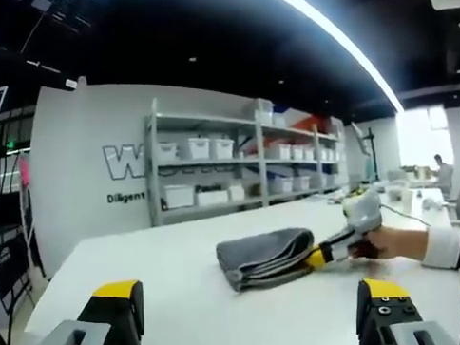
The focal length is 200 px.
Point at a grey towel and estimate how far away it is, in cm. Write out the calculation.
Location: (266, 260)
Edges: (223, 269), (310, 251)
Apparent span = sqrt((310 - 223)^2 + (269 - 251)^2) = 89 px
True span: about 17.0 cm
Distance = focal length * true span / apparent span = 200 * 17.0 / 89 = 38.2 cm
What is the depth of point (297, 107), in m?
4.467
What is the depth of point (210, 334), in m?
0.216
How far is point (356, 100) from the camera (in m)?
3.992
